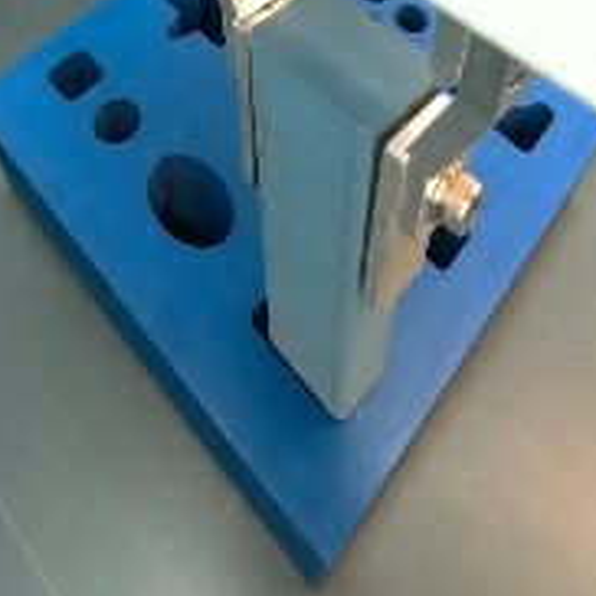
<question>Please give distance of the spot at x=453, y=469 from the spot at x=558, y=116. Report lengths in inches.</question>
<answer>5.7 in.</answer>
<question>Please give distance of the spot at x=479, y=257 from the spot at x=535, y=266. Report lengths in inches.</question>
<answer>3.2 in.</answer>
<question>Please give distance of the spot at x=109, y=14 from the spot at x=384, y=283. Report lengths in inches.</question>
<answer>8.4 in.</answer>
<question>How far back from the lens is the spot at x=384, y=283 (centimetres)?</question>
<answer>13.5 cm.</answer>
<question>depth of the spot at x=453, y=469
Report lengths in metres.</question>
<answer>0.235 m.</answer>
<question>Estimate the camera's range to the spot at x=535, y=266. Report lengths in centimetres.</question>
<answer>28.4 cm.</answer>
